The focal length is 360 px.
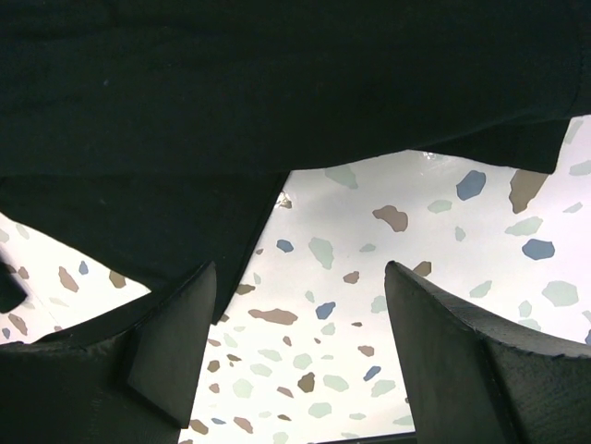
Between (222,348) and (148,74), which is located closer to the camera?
(148,74)

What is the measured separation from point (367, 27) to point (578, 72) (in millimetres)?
86

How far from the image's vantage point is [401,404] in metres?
0.248

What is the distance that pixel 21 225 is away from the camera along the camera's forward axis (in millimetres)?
231

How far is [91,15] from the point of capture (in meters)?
0.168

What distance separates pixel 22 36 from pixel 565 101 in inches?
9.93

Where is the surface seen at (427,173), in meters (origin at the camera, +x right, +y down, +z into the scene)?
(0.061, -0.027, 0.178)

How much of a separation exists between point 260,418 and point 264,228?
0.534 feet

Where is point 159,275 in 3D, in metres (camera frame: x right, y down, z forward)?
(-0.091, 0.030, 0.229)

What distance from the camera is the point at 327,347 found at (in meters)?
0.236

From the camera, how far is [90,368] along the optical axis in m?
0.062

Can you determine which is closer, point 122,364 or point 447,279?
point 122,364

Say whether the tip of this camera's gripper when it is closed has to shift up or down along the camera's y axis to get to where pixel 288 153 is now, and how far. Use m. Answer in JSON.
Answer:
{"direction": "up", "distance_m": 0.055}

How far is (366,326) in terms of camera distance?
0.734 feet

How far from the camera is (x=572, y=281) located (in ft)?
0.623

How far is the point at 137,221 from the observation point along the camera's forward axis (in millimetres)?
215

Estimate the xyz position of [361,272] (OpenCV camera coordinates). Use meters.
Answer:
(0.033, 0.025, 0.207)

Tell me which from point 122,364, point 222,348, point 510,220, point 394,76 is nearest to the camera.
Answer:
point 122,364

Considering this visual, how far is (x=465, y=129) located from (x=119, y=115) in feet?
0.556

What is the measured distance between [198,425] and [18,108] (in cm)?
25.5

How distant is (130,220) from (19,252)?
9.4cm

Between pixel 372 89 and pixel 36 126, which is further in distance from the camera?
pixel 36 126

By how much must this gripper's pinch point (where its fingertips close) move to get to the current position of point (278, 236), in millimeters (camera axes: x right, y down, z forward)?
(-12, -13, 56)

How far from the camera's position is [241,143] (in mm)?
182

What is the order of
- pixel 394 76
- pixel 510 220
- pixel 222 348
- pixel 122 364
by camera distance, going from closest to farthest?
1. pixel 122 364
2. pixel 394 76
3. pixel 510 220
4. pixel 222 348

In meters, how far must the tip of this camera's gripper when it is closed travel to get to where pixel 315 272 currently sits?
0.064

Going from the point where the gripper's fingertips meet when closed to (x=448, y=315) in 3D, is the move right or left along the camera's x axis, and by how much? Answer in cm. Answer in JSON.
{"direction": "right", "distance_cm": 3.7}
